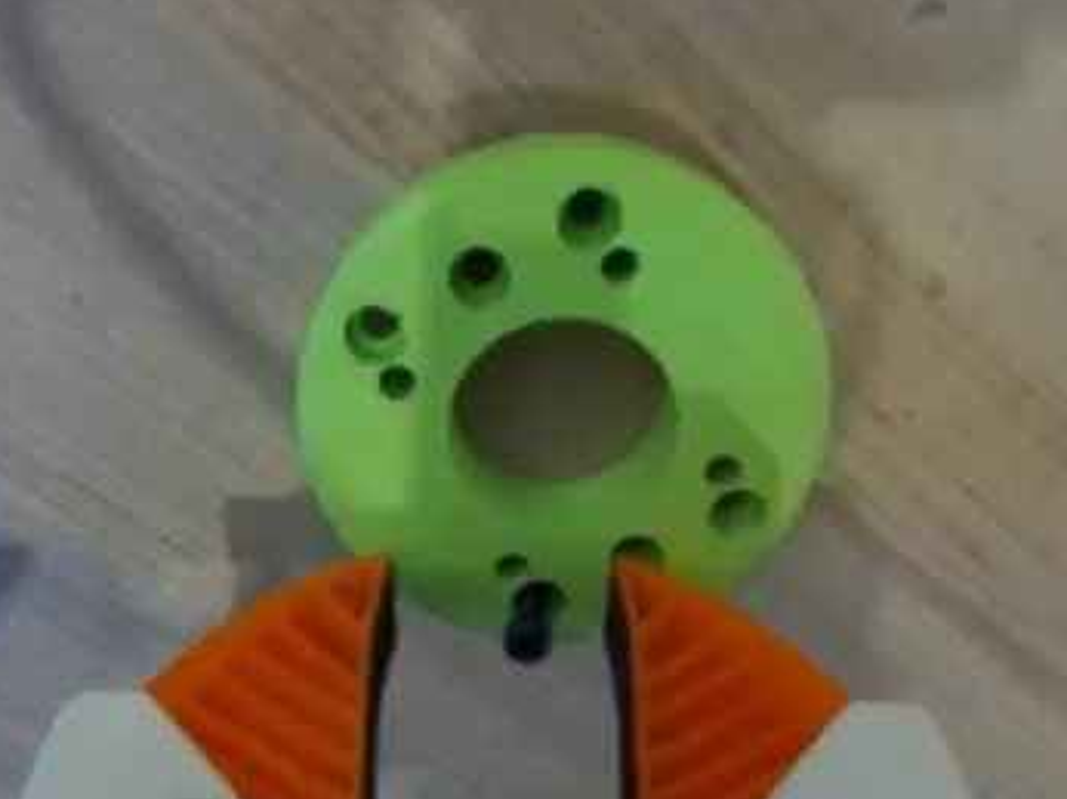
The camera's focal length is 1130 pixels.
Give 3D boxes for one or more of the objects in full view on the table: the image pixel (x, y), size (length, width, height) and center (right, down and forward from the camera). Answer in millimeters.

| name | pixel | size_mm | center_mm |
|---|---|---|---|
| green round disc | [504, 239] | [85, 82, 21] | [4, -3, 196] |

